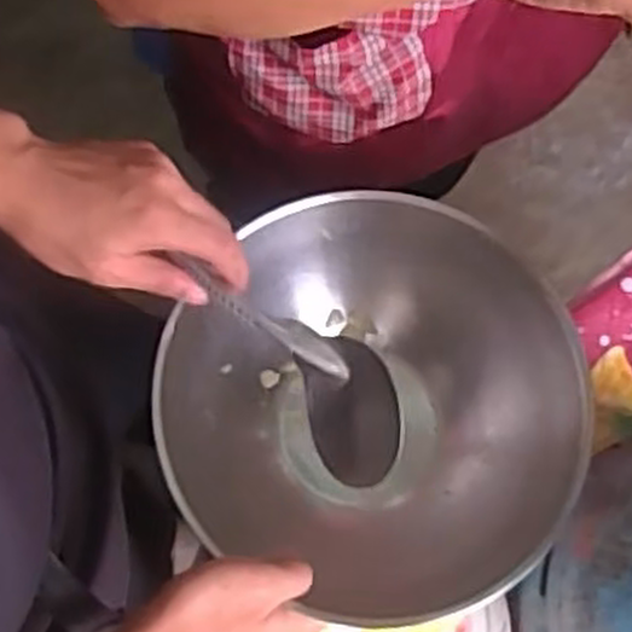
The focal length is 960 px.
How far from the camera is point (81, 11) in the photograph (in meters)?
1.766

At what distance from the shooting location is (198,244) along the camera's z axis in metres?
0.496

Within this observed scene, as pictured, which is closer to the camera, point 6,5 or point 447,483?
point 447,483

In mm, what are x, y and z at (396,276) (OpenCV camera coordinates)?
(50, -25, 590)

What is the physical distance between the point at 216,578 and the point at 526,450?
0.600 ft

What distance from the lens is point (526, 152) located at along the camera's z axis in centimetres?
155.2

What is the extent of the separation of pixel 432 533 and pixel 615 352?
1.133ft

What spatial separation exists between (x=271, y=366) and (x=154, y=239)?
0.547ft

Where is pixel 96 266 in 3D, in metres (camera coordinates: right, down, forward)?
(-0.116, -0.026, 0.505)

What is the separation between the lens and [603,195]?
5.095 ft

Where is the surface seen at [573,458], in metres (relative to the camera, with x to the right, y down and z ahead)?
(0.139, 0.077, 0.523)

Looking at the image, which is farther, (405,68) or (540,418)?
(405,68)

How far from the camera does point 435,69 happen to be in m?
0.768

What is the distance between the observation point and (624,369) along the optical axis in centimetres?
80.6

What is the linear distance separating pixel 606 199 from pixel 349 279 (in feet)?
3.478

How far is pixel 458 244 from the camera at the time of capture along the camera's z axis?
56.9 cm

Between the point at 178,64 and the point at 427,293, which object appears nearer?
the point at 427,293

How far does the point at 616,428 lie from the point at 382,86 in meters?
0.334

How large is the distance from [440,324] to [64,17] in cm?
142.5

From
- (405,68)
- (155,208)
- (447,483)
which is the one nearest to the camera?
(155,208)

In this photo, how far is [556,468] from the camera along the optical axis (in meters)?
0.526

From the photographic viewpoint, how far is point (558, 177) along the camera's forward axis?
1549mm

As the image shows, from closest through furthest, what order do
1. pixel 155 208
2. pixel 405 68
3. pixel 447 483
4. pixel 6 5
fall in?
pixel 155 208 → pixel 447 483 → pixel 405 68 → pixel 6 5
